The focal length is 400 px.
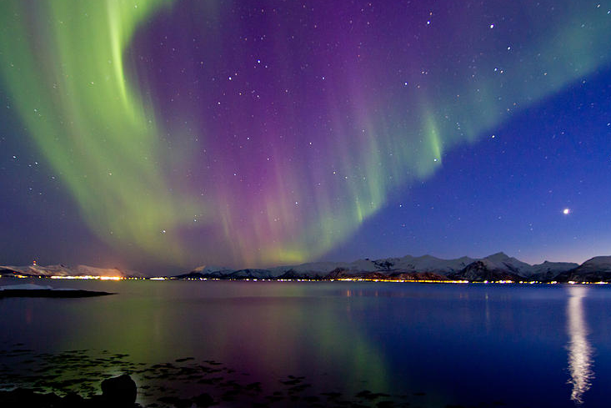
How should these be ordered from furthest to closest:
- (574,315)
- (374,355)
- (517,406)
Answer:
(574,315), (374,355), (517,406)

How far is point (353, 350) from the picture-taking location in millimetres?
30907

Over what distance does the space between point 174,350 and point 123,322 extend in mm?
22356

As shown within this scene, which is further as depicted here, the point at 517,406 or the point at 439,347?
the point at 439,347

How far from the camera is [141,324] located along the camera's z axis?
150ft

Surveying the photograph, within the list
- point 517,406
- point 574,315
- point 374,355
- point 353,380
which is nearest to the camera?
point 517,406

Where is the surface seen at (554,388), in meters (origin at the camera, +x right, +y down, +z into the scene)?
(12.95, 9.60, 20.64)

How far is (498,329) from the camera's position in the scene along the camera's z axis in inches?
1794

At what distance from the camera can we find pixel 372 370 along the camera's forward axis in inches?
936

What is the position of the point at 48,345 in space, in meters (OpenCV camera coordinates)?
(-19.07, 10.59, 29.89)

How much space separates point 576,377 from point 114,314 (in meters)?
55.8

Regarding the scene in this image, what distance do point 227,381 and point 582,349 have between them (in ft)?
99.8

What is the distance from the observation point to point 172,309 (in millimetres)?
68487

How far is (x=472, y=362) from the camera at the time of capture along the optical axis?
27.1m

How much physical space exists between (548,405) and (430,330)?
27279 mm

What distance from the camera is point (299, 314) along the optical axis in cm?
6224

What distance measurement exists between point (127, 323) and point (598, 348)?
47842 millimetres

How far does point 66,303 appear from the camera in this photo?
74772 mm

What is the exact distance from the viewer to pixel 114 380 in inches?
604

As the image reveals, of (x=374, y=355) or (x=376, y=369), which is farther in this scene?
(x=374, y=355)

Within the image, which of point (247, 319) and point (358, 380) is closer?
point (358, 380)

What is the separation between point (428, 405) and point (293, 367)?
968cm

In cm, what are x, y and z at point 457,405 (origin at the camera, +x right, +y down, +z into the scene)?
(648, 864, 1697)
